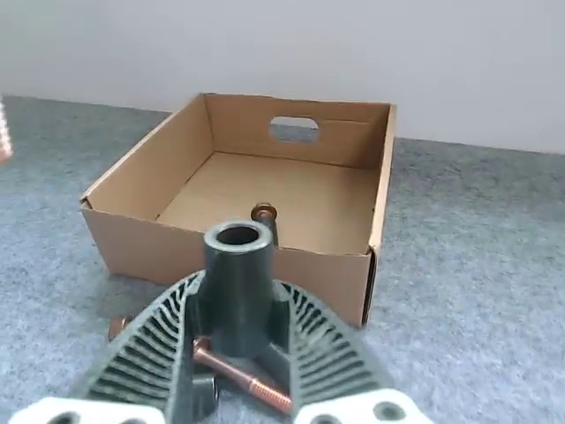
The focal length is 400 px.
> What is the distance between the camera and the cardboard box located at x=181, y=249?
0.24 metres
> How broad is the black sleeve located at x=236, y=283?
0.02 metres
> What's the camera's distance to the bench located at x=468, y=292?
0.26 metres
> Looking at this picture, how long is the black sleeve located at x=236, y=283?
0.04 metres
